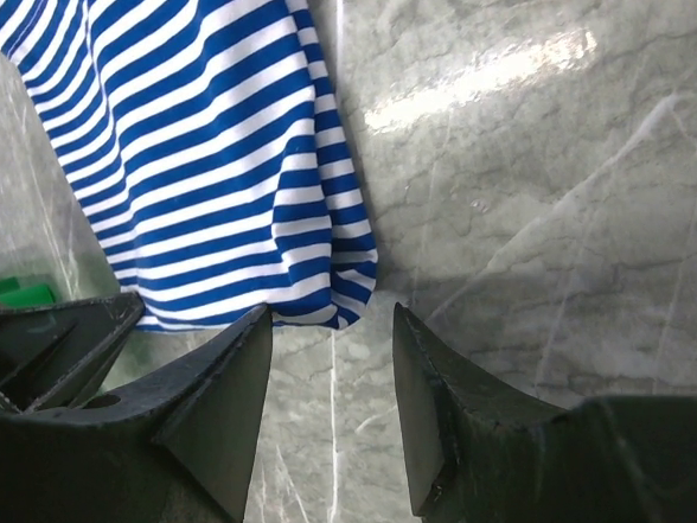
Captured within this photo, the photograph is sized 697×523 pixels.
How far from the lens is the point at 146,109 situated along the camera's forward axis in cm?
16.6

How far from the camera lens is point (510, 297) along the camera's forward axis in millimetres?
124

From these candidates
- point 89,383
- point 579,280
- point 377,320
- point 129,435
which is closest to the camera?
point 129,435

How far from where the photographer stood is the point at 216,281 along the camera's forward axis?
175 millimetres

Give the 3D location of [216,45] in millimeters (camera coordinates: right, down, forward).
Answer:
(-39, -63, 135)

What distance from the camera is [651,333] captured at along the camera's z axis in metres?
0.104

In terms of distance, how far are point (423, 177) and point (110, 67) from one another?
0.124 metres

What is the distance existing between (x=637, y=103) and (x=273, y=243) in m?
0.108

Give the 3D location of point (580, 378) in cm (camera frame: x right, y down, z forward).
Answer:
(5.9, 3.0, 11.9)

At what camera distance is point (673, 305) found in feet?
0.327

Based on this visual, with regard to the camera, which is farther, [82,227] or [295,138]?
[82,227]

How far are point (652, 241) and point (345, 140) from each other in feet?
0.275

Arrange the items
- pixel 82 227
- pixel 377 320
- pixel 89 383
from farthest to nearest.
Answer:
pixel 82 227, pixel 89 383, pixel 377 320

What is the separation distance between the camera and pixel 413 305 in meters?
0.147

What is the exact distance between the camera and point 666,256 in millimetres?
98

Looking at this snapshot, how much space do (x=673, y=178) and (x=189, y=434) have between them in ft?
0.337

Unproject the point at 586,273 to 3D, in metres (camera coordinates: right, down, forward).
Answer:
(0.056, 0.003, 0.109)

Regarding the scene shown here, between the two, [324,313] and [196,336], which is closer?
[324,313]

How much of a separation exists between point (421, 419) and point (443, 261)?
0.056 meters

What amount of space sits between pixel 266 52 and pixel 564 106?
0.083 metres

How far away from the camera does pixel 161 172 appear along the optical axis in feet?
0.564

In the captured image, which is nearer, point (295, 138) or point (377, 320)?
point (295, 138)

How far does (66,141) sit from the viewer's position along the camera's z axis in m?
0.243
